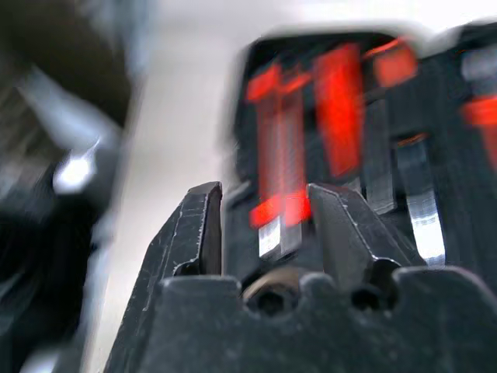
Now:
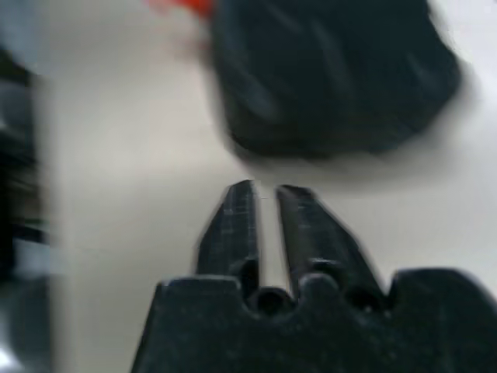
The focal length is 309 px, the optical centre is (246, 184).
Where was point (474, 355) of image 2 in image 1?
on the gripper
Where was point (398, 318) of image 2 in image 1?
on the gripper
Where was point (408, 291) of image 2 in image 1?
on the gripper
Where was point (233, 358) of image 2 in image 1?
on the gripper
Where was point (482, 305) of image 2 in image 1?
on the gripper
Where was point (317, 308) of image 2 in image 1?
on the gripper
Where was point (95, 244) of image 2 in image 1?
out of view
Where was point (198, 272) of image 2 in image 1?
on the gripper
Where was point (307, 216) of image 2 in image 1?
on the gripper
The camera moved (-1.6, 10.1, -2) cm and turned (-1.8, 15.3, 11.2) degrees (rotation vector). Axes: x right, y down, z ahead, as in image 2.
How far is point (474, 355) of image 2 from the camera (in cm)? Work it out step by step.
Match in image 1: it moves with the camera, so can't triangulate
Depth ≈ 4.7 cm
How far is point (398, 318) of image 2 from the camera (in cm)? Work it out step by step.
Match in image 1: it moves with the camera, so can't triangulate
Depth ≈ 5.4 cm
